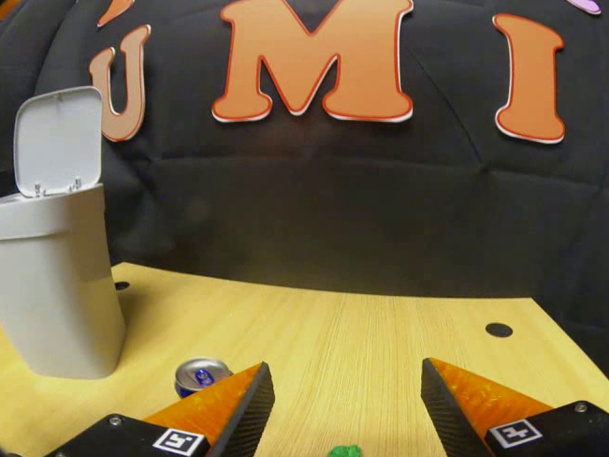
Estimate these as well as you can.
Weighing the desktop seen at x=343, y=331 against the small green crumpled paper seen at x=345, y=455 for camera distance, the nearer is the small green crumpled paper.
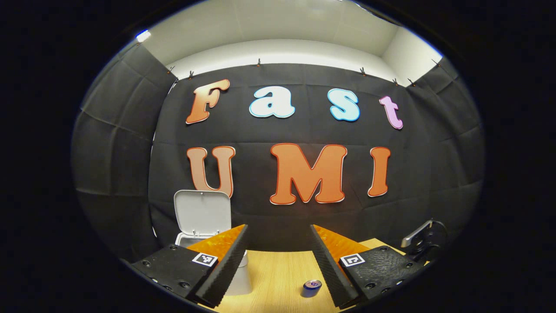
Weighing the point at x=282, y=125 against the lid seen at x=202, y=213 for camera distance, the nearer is the lid seen at x=202, y=213.
